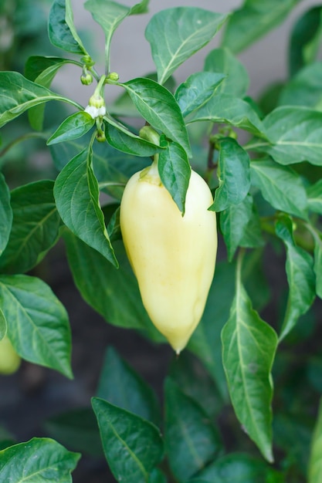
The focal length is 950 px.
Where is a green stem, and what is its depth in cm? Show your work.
Location: (239, 268)
Edge pixels: (236, 292), (242, 248)
Apparent size = √((242 - 236)² + (292 - 248)²) = 44 px
Physical size ≈ 2.9 cm
Depth = focal length · physical size / apparent size = 950 · 2.9 / 44 = 62.6 cm
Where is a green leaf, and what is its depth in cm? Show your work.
Location: (249, 369)
Edge pixels: (238, 277), (266, 459)
Apparent size = √((266 - 238)² + (459 - 277)²) = 184 px
Physical size ≈ 11.1 cm
Depth = focal length · physical size / apparent size = 950 · 11.1 / 184 = 57.3 cm
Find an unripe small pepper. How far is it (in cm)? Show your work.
Location: (171, 251)
Edge pixels: (154, 163), (183, 348)
Apparent size = √((183 - 154)² + (348 - 163)²) = 187 px
Physical size ≈ 10.2 cm
Depth = focal length · physical size / apparent size = 950 · 10.2 / 187 = 51.8 cm
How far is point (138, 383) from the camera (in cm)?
70.6
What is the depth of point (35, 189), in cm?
56.7
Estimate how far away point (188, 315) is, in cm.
53.7
